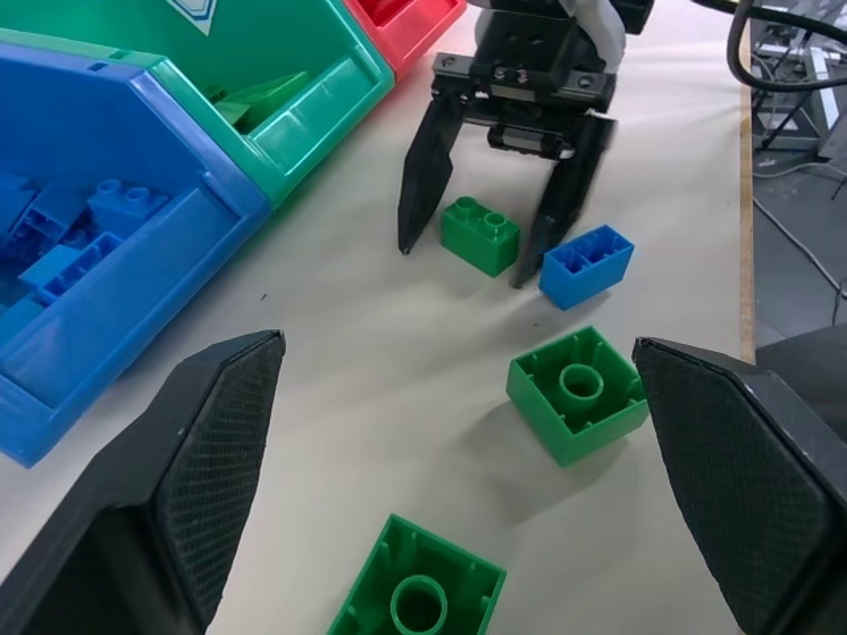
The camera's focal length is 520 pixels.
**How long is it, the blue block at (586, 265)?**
38mm.

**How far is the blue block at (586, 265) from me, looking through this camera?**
197mm.

